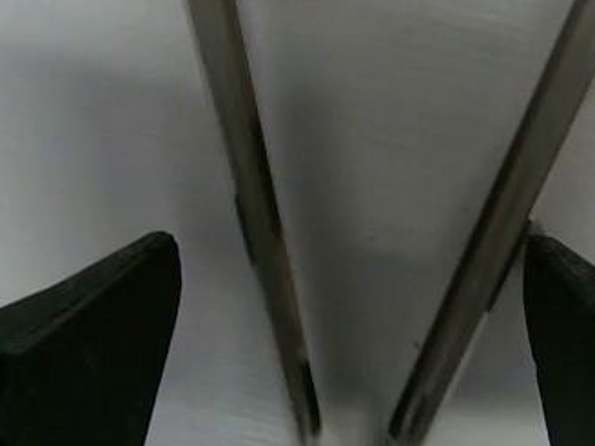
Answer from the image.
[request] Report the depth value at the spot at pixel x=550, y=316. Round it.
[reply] 12 cm
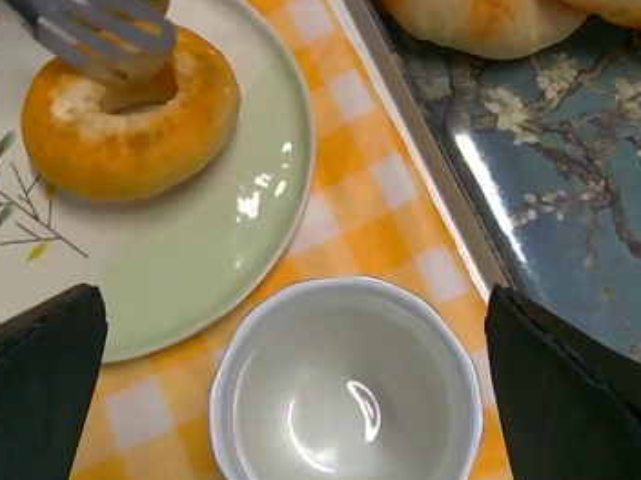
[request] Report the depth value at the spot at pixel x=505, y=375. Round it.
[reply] 14 cm
